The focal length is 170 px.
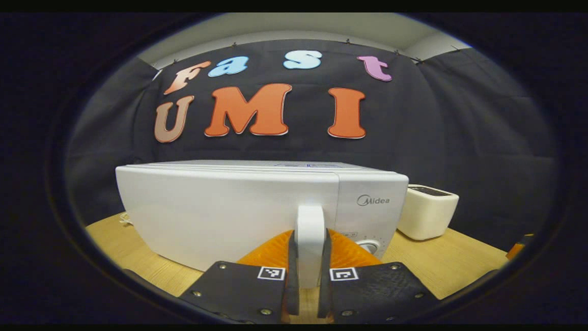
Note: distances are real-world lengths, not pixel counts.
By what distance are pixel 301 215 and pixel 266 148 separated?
563mm

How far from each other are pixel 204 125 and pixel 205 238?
2.195 ft

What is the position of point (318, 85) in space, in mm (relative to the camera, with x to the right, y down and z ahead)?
(99, -384, 607)

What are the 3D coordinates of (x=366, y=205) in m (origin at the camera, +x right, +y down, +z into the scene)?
(0.064, 0.041, 0.131)

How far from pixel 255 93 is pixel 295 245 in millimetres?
703

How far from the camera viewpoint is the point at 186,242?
0.471 feet

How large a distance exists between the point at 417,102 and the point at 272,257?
2.641ft

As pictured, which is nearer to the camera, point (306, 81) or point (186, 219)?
point (186, 219)

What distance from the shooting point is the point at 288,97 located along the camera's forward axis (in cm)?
62.6

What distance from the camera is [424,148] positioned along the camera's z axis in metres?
0.502

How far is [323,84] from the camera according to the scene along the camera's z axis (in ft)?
1.981

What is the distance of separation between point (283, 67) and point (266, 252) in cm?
79.7

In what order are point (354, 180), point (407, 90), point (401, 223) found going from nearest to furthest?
point (354, 180) < point (401, 223) < point (407, 90)

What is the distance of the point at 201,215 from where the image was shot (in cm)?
13.5

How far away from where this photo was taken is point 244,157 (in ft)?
2.189

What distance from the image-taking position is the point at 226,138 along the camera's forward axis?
659 millimetres

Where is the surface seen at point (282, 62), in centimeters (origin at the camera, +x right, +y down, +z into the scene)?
(-6.7, -56.8, 64.2)

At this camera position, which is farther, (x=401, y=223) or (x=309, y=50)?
(x=309, y=50)

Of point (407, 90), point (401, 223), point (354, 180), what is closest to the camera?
point (354, 180)

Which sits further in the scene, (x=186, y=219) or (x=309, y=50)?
(x=309, y=50)

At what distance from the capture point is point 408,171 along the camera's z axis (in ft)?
1.715

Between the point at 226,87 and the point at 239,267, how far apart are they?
31.80 inches

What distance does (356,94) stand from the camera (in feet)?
1.883
